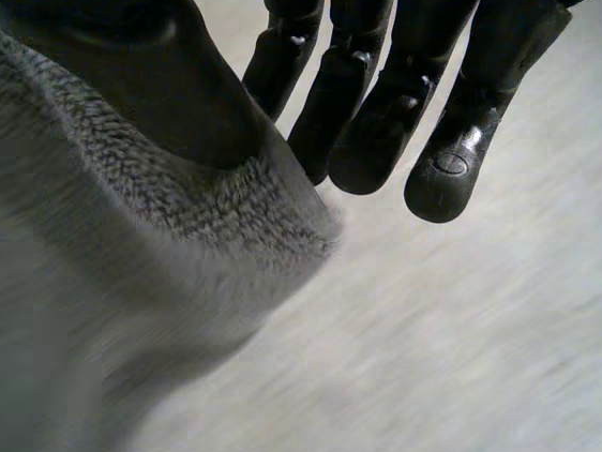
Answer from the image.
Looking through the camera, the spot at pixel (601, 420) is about fifty-six centimetres away.
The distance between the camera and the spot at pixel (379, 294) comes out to fifty-nine centimetres.
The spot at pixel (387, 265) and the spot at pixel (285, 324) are seventeen centimetres apart.
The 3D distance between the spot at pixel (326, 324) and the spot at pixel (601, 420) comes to thirty-nine centimetres.
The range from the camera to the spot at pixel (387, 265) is sixty-one centimetres.
